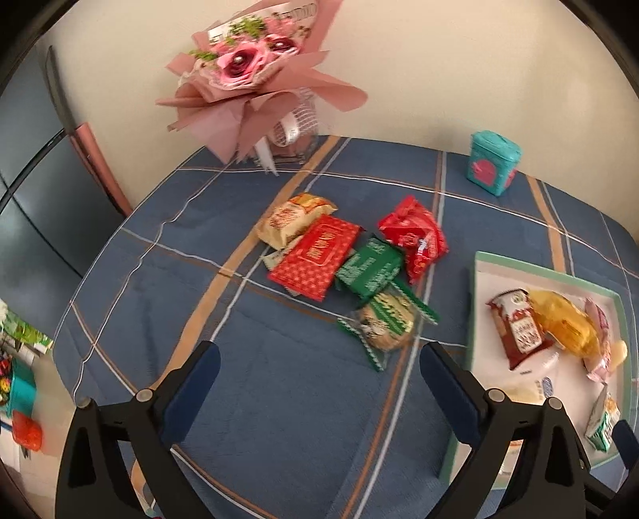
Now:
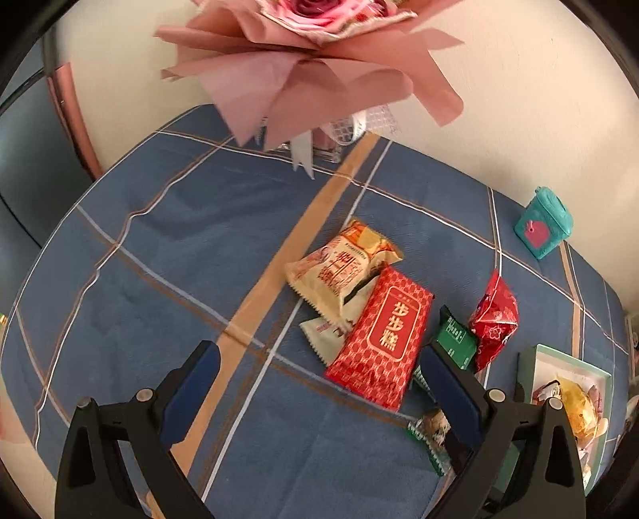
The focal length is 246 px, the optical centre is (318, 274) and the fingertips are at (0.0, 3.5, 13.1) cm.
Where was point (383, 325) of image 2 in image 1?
[310, 245]
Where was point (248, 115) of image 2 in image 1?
[224, 144]
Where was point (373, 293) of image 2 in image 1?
[309, 230]
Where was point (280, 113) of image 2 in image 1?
[244, 138]
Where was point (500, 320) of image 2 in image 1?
[408, 226]
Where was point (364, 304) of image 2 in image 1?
[302, 237]
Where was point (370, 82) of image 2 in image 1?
[283, 102]
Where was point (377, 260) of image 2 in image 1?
[317, 213]
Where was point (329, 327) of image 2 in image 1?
[279, 255]
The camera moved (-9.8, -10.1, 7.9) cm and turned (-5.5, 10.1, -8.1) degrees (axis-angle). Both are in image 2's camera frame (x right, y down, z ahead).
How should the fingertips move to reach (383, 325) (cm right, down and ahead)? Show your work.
In image 1: (310, 245)
Lens distortion: small
Corrected for the turn = (310, 245) rotated by (5.5, -10.1, 8.1) degrees = (272, 216)
Disparity in x = 272 - 383 = -111 px
Pixels from centre = 272 - 318 = -46 px
Depth = (focal length × move right - pixels from centre × move ahead) / disparity = (246 × (-9.8) - (-46) × 7.9) / (-111) = (-2410.8 - (-363.4)) / (-111) = -2047.4 / (-111) = 18.4 cm
Right of the camera ≈ 5.1 cm
Down from the camera ≈ 4.0 cm
Offset = (right, down, depth) - fingertips = (5.1, 4.0, 18.4) - (0.0, 3.5, 13.1) = (5.1, 0.5, 5.3) cm
Between the fingers? no
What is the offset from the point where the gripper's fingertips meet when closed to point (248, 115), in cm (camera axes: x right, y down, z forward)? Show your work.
In image 1: (224, 144)
Lens distortion: too large to triangulate
Depth ≈ 18.7 cm
Right of the camera ≈ -6.5 cm
Down from the camera ≈ -14.9 cm
Offset = (right, down, depth) - fingertips = (-6.5, -14.9, 18.7) - (0.0, 3.5, 13.1) = (-6.5, -18.4, 5.6) cm
Between the fingers? no
